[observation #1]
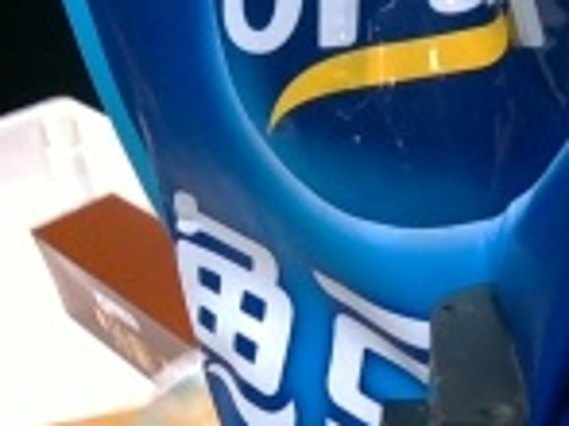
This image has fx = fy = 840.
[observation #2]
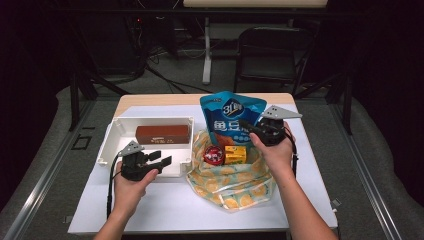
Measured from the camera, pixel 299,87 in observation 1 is twelve centimetres away.
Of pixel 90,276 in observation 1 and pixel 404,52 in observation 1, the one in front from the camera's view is pixel 404,52 in observation 1.
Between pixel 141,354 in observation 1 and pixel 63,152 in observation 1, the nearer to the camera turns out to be pixel 141,354 in observation 1.
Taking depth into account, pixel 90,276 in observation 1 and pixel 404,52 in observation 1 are thirty-two centimetres apart.
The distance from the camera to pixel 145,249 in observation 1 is forty-one centimetres.
